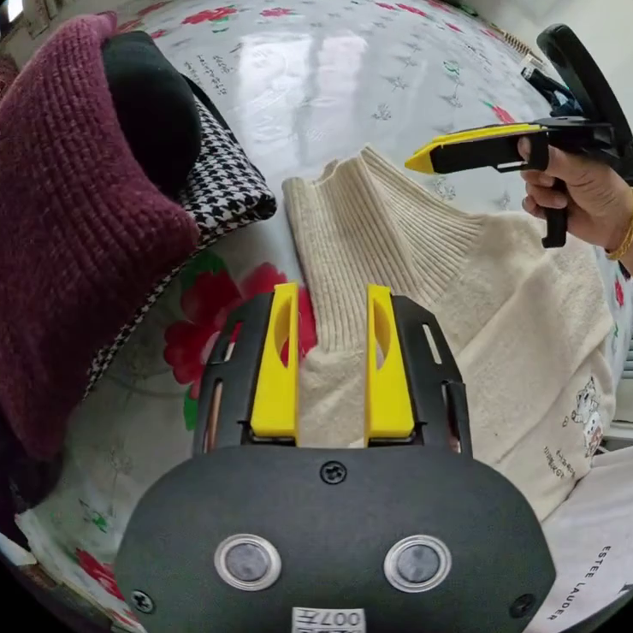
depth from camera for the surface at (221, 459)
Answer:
about 5.4cm
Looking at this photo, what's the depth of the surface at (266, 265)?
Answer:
about 18.9cm
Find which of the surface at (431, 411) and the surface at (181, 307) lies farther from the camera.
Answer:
the surface at (181, 307)
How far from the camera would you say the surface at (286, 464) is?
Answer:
about 5.3cm
